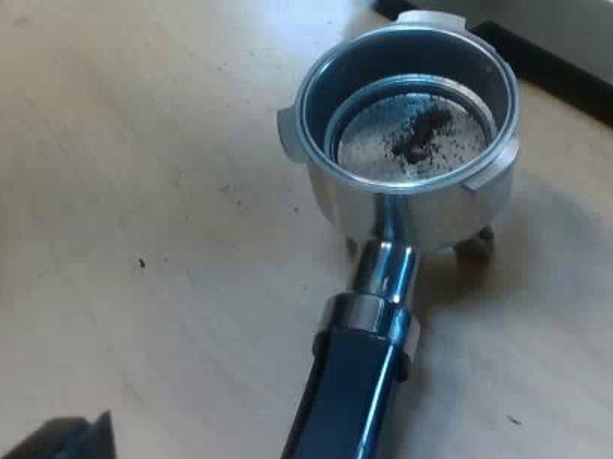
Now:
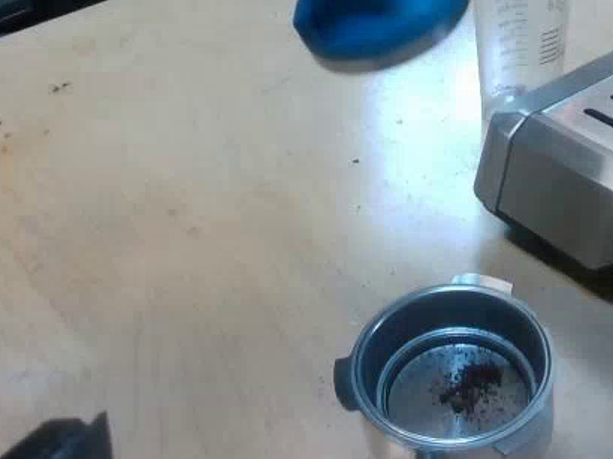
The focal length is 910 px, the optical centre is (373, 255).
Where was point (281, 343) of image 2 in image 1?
[131, 134]
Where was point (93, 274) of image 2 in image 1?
out of view
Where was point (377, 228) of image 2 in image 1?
[232, 6]
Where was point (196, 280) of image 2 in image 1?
[30, 73]
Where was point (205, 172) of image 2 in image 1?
out of view
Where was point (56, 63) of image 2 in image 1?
out of view
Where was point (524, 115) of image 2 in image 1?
out of view
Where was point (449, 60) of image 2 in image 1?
out of view
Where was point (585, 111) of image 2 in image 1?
out of view
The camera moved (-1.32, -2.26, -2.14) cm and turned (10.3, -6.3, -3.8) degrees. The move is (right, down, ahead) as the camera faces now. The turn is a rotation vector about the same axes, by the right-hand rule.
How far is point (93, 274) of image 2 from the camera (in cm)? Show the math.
In image 1: out of view, so can't triangulate
Depth by eye ≈ 41.4 cm
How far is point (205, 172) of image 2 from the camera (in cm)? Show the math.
In image 1: out of view, so can't triangulate
Depth by eye ≈ 47.0 cm
